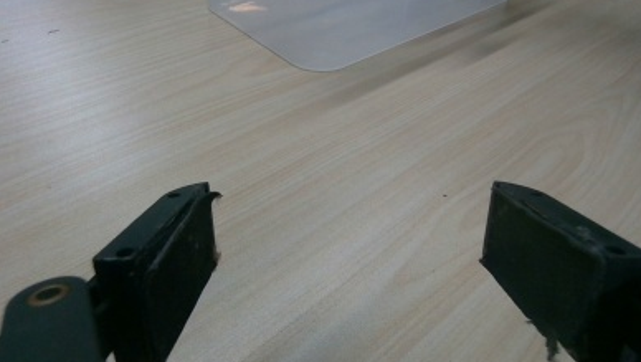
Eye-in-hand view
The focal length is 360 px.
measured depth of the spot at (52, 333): 5.3 cm
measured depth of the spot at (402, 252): 17.0 cm
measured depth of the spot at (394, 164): 20.8 cm
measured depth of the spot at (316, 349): 13.8 cm
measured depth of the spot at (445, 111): 24.6 cm
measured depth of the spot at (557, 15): 37.6 cm
